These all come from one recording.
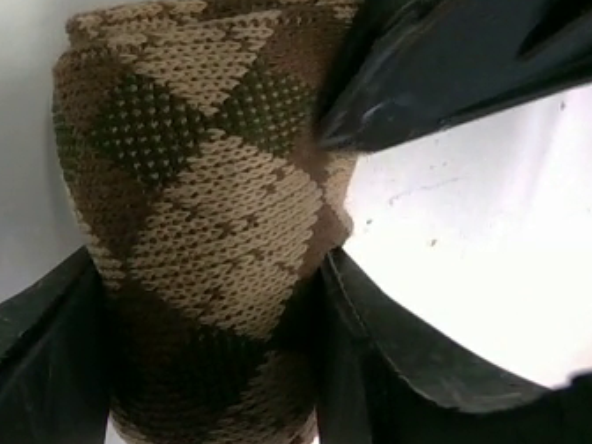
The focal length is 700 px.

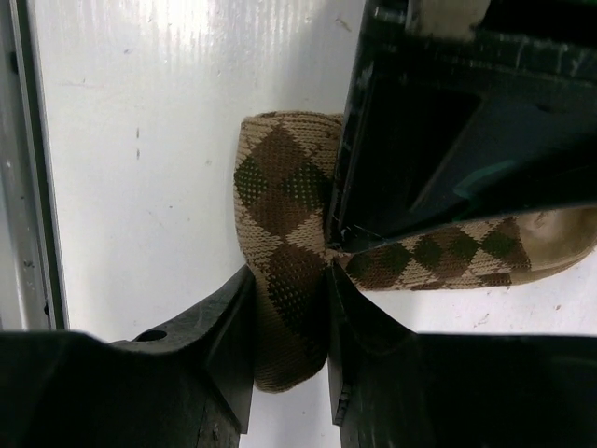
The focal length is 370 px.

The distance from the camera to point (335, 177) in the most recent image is 10.5 cm.
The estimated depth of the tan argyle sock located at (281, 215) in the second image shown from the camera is 11.8 cm.
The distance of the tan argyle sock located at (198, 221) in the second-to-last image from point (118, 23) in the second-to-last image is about 3.2 cm.
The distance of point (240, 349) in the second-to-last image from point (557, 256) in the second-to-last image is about 19.8 cm.
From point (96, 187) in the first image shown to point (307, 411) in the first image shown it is 5.6 cm.
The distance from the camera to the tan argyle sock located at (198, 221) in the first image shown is 10.5 cm.
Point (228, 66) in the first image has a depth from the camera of 10.0 cm.
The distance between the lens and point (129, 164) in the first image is 10.2 cm.
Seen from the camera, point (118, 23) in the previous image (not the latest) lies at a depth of 10.1 cm.
